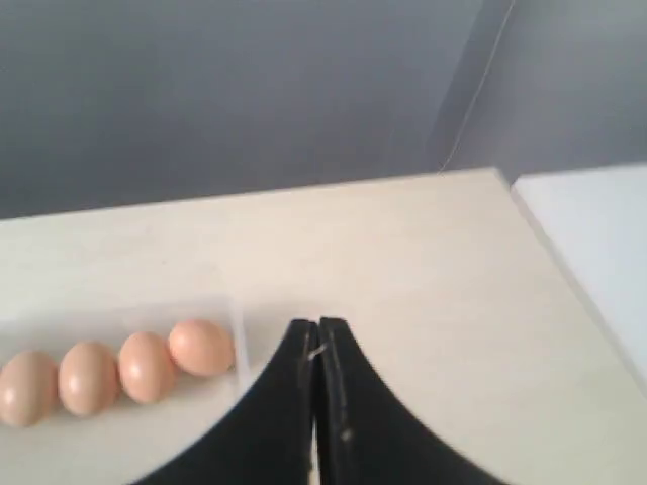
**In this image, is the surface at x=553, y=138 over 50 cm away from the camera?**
Yes

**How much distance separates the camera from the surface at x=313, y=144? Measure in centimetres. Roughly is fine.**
~91 cm

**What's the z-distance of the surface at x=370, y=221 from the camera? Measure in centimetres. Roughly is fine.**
~54 cm

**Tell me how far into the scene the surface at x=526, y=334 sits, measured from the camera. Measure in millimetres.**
~472 mm

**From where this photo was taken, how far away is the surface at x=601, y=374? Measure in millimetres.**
~454 mm

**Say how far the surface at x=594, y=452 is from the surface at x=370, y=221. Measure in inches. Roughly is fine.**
~11 in

